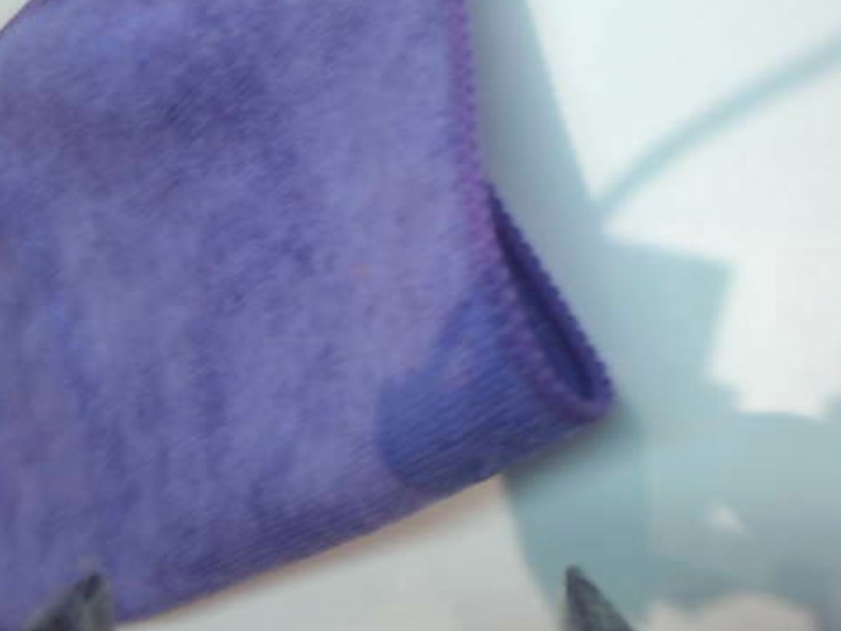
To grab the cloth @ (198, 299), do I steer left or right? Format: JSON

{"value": "left"}

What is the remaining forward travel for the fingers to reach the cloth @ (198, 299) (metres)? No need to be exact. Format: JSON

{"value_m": 0.09}

